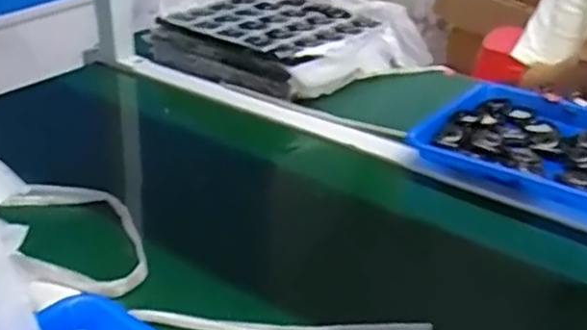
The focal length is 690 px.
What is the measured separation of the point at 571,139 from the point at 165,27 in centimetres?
58.5

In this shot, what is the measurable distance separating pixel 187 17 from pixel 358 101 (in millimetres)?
292

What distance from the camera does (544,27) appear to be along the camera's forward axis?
107.6 cm

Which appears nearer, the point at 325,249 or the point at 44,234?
the point at 44,234

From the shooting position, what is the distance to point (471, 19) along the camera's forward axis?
8.552ft

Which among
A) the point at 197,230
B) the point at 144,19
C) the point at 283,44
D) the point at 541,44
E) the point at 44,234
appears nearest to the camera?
the point at 44,234

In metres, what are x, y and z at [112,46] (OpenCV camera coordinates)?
(-0.279, -0.182, 1.055)

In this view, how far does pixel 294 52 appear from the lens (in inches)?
37.39

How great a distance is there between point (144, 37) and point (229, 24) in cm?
15.0

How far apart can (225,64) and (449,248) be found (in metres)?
0.502

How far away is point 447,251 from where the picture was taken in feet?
3.909

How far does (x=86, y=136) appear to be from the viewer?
115.2cm

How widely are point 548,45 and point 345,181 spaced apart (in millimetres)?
1102

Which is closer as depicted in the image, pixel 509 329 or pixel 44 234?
pixel 44 234

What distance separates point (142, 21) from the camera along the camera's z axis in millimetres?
1180

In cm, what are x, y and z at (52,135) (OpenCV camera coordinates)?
(-39.6, -4.9, 112.3)

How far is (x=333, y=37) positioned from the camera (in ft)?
3.303

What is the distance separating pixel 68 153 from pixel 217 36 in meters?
0.342

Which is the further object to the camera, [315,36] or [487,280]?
[487,280]

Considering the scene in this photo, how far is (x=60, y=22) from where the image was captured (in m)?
1.663

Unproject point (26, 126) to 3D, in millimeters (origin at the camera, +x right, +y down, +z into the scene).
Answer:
(-425, -61, 1086)

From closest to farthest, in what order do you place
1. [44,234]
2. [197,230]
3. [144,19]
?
[44,234] < [144,19] < [197,230]

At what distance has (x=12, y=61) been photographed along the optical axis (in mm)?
1624
